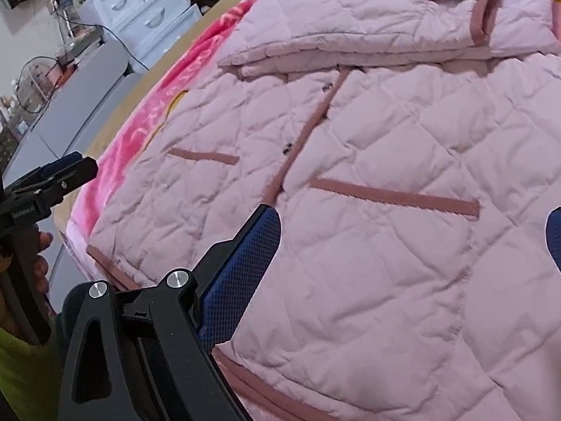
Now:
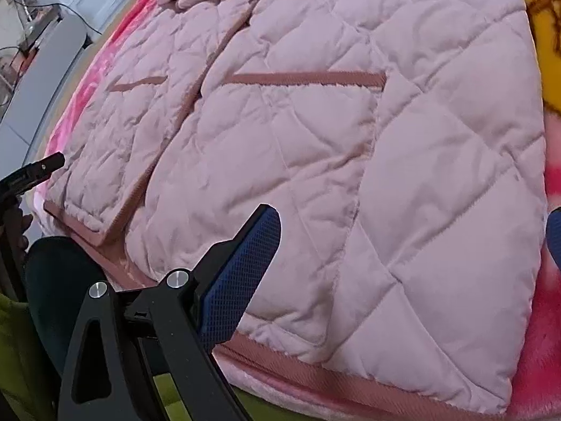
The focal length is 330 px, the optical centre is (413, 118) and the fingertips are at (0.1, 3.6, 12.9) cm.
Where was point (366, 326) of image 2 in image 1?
[468, 417]
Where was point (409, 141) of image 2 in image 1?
[508, 274]
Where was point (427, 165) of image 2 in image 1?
[526, 298]
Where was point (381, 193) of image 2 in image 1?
[486, 318]
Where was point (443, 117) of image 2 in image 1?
[535, 254]
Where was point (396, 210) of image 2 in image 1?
[500, 334]
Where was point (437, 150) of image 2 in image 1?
[533, 285]
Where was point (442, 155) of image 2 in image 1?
[537, 289]
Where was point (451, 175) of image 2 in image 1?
[544, 306]
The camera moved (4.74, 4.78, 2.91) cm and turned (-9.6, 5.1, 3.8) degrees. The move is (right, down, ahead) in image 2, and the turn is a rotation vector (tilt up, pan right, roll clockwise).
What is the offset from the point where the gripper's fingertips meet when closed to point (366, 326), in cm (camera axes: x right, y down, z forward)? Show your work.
Same point in image 1: (468, 417)
Lens distortion: too large to triangulate
Depth ≈ 11.4 cm
Right of the camera ≈ -1.9 cm
Down from the camera ≈ 8.5 cm
Offset = (right, down, depth) - fingertips = (-1.9, 8.5, 11.4) - (0.1, 3.6, 12.9) = (-2.0, 4.9, -1.5) cm
Would closing now pinch that exact spot? no
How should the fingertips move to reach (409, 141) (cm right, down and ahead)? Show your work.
Same point in image 1: (508, 274)
Lens distortion: too large to triangulate
Depth ≈ 16.6 cm
Right of the camera = (x - centre x) · depth / focal length = (409 - 413) · 16.6 / 330 = -0.2 cm
Down from the camera = (y - centre y) · depth / focal length = (141 - 118) · 16.6 / 330 = 1.2 cm
Offset = (right, down, depth) - fingertips = (-0.2, 1.2, 16.6) - (0.1, 3.6, 12.9) = (-0.3, -2.4, 3.7) cm
Would closing now pinch that exact spot? no
